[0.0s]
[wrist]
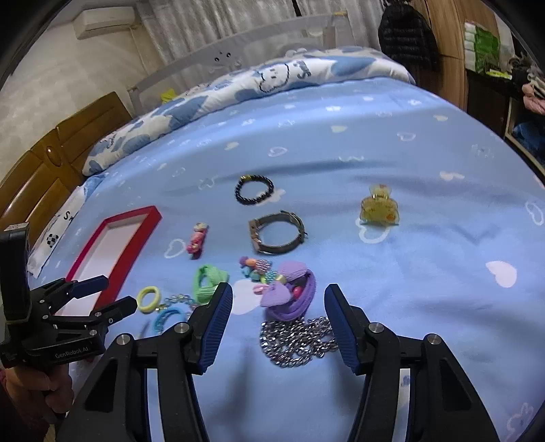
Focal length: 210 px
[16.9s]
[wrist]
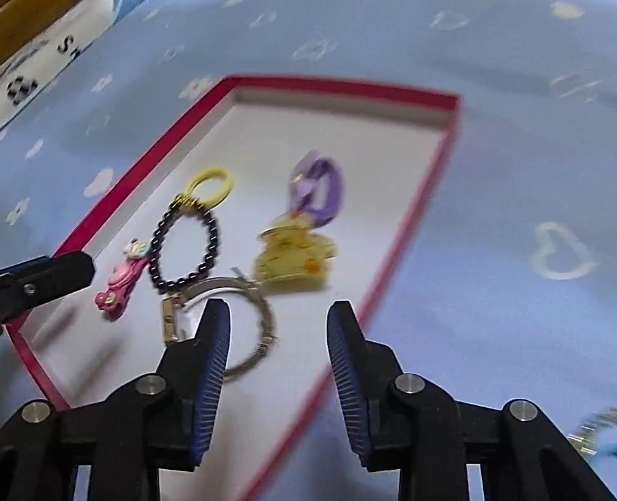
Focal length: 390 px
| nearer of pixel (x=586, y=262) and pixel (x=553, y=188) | Pixel (x=586, y=262). |
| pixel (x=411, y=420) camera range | 0.076 m. |
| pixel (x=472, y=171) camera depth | 0.218 m. |
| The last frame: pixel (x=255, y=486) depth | 0.134 m. |
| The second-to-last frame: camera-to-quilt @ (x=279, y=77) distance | 0.732 m. |
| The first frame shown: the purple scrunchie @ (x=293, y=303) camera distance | 0.152 m. |
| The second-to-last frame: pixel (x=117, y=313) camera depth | 0.130 m. |
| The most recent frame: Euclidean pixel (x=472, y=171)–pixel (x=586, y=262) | 0.089 m. |
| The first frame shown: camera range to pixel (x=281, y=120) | 0.482 m. |
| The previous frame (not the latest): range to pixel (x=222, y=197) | 0.308 m. |
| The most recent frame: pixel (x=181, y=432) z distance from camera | 0.067 m. |
